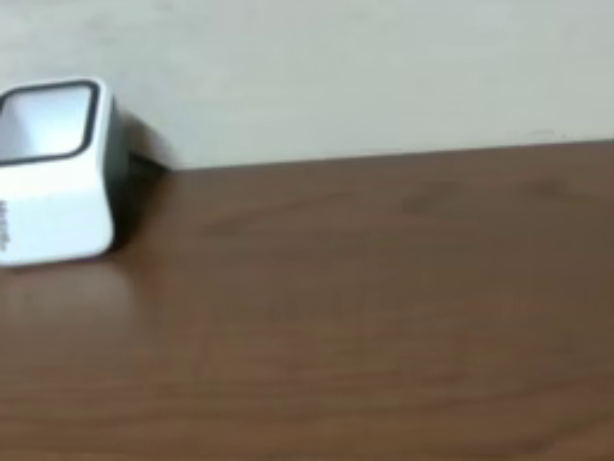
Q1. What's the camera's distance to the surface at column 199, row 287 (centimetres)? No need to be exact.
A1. Roughly 47 cm.

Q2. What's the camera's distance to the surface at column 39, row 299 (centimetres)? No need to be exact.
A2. Roughly 48 cm.

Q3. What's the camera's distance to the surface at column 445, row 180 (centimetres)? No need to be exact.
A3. Roughly 55 cm.

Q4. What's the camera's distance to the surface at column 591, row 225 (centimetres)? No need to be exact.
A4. Roughly 47 cm.

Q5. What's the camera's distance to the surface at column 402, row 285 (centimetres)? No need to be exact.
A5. Roughly 44 cm.

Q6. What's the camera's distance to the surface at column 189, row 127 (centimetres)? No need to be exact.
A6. Roughly 61 cm.

